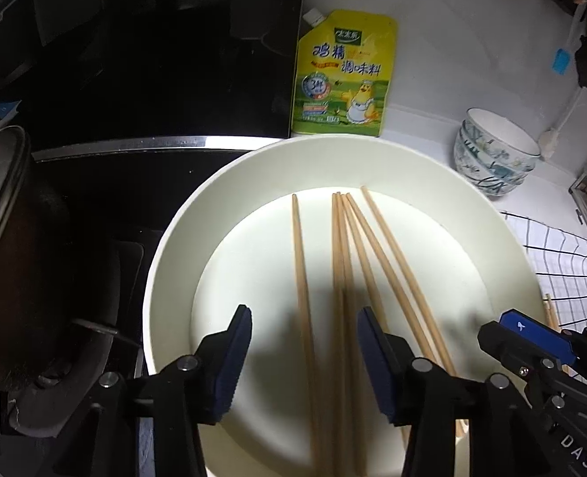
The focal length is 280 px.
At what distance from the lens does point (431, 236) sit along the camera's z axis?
0.796 ft

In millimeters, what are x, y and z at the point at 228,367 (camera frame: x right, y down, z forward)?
(-22, 43, 83)

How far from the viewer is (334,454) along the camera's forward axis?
0.452 feet

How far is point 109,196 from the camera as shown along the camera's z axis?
0.27 metres

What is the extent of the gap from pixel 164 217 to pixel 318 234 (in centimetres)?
15.7

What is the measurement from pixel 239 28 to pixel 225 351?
274mm

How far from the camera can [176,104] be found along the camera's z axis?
279mm

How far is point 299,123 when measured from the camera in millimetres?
341

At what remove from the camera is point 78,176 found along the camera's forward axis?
287 mm

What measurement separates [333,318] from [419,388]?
129mm

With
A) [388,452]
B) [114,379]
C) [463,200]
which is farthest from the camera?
[463,200]

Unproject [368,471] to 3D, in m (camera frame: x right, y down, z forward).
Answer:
(0.049, 0.158, 0.130)

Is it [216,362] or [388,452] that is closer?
[216,362]

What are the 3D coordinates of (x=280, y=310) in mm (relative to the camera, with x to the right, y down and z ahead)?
(-10, 52, 194)

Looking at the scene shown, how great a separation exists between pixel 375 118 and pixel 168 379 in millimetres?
370

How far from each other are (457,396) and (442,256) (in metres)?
0.20

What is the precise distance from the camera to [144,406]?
62 mm

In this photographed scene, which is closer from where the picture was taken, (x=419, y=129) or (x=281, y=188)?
(x=281, y=188)

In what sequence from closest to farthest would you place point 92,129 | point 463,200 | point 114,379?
point 114,379, point 463,200, point 92,129

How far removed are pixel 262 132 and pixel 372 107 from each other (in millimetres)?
149

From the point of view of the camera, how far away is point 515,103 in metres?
0.29

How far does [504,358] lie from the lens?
98 millimetres

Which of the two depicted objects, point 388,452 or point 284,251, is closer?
point 388,452
